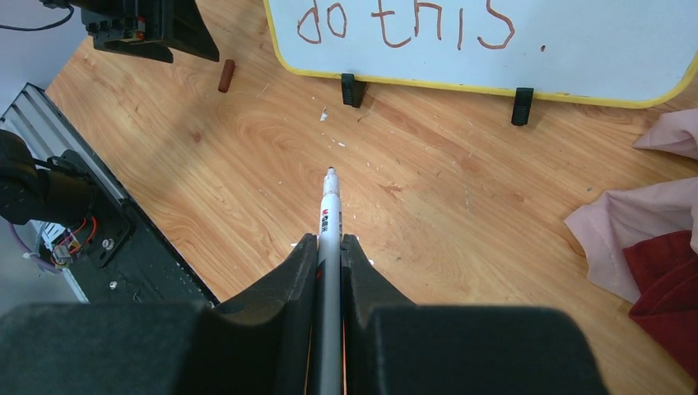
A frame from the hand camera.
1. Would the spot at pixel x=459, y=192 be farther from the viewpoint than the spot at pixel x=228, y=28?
no
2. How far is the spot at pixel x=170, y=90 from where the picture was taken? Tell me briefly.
Roughly 48.2 cm from the viewpoint.
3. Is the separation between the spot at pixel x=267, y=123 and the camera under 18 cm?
no
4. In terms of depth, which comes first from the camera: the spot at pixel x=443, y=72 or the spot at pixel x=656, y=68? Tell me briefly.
The closer one is the spot at pixel x=656, y=68.
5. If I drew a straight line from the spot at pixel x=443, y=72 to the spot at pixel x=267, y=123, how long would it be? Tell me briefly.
It's about 20.4 cm.
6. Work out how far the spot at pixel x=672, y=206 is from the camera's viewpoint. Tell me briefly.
Close to 22.3 cm.
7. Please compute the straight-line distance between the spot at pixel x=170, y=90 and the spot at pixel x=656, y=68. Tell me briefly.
Best guess: 51.8 cm.
